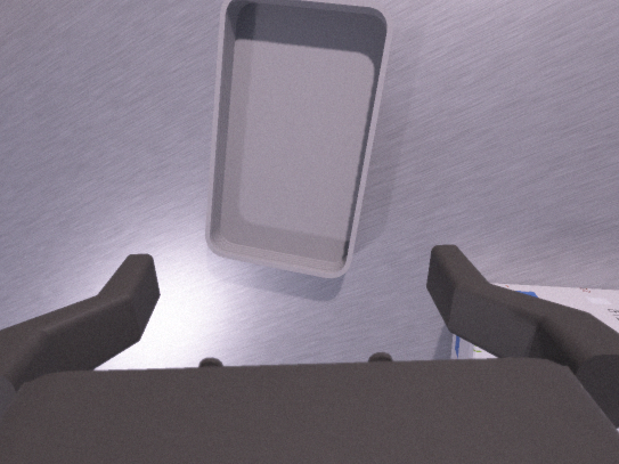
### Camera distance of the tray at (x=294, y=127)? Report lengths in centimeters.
Looks like 25.7 cm.

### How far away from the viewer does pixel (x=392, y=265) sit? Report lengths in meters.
Maybe 0.277 m.

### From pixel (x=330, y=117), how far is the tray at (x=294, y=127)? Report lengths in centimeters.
Roughly 2.2 cm in a straight line.

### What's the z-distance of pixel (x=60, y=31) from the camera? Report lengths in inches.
It's roughly 10.4 in from the lens.

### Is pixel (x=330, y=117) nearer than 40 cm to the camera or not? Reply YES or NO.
YES

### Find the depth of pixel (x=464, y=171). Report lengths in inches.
Maybe 10.0 in.

